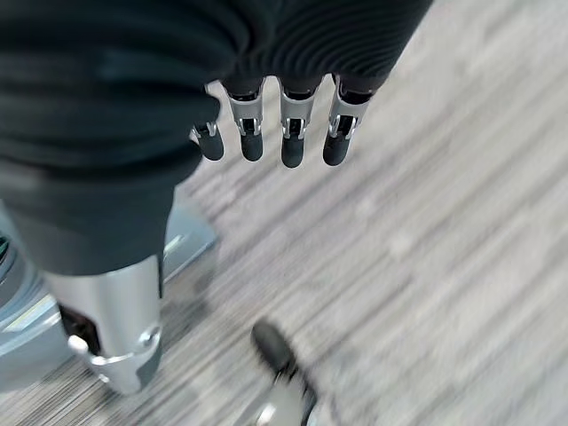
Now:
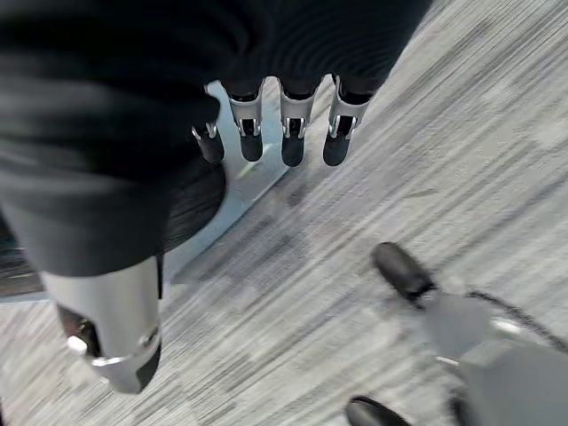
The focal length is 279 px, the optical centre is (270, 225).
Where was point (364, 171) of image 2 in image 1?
[261, 264]
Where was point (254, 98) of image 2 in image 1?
on the gripper
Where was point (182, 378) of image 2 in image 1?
out of view
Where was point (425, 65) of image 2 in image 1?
[309, 182]
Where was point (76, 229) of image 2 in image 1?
on the gripper
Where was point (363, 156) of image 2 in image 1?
[261, 251]
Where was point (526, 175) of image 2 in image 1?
[381, 276]
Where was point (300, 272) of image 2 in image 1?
[199, 363]
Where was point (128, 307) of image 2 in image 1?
on the gripper
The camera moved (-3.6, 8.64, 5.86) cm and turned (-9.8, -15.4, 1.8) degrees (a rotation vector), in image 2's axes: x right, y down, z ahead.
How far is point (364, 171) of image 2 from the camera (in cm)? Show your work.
Same point in image 1: (261, 264)
Lens distortion: small
Without the rotation = (261, 264) rotated by (9.8, 15.4, -1.8) degrees = (338, 215)
Parallax in y = 215 - 171 = 44 px
Pixels from centre = 215 - 225 = -10 px
Depth = (focal length × move down - pixels from centre × move ahead) / parallax = (279 × 8.64 - (-10) × 5.86) / 44 = (2410.56 - (-58.6)) / 44 = 2469.16 / 44 = 56.1 cm
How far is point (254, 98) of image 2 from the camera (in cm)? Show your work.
Same point in image 1: it moves with the camera, so can't triangulate
Estimated depth ≈ 12.6 cm
